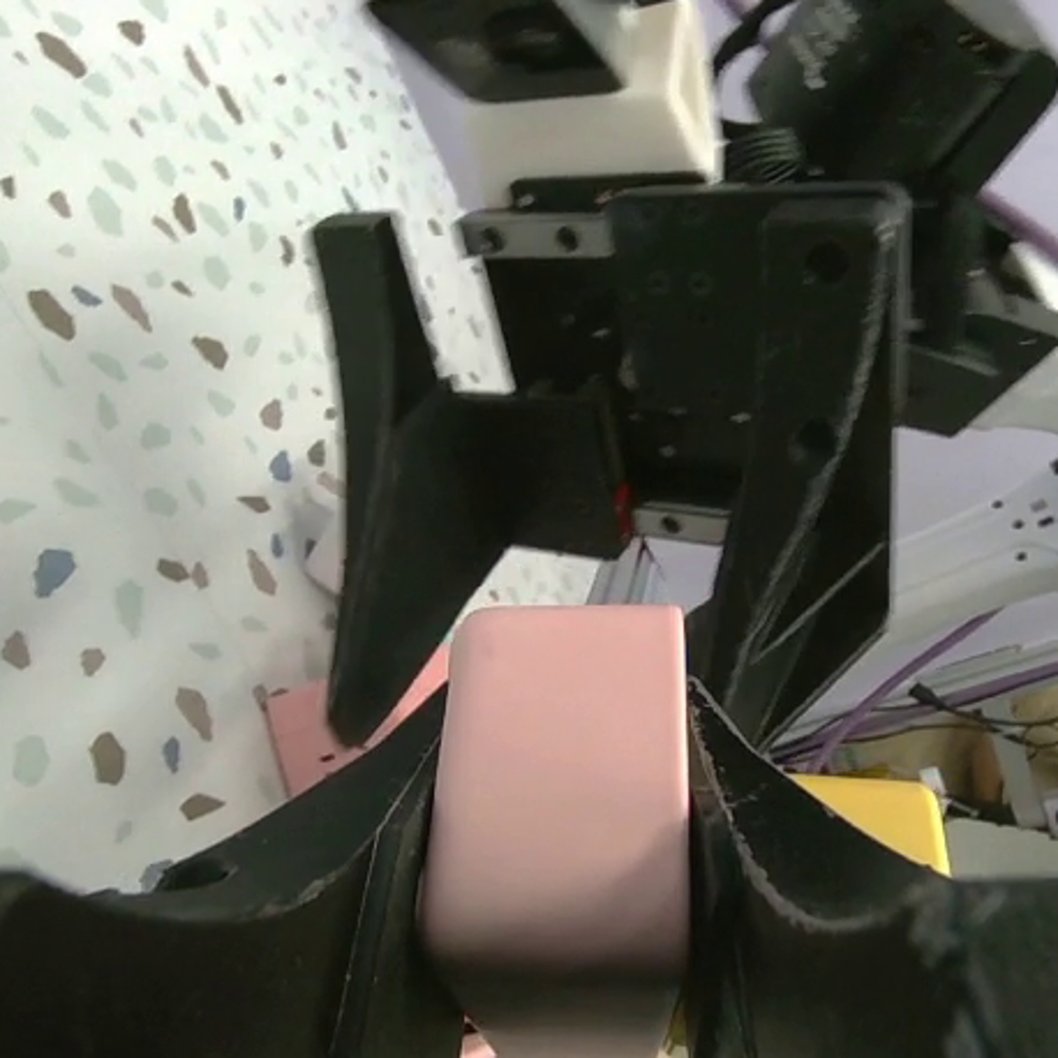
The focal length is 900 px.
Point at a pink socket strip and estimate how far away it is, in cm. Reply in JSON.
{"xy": [553, 913], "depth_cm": 8.7}
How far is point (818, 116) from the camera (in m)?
0.228
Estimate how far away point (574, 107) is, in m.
0.187
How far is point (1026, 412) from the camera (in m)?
0.347
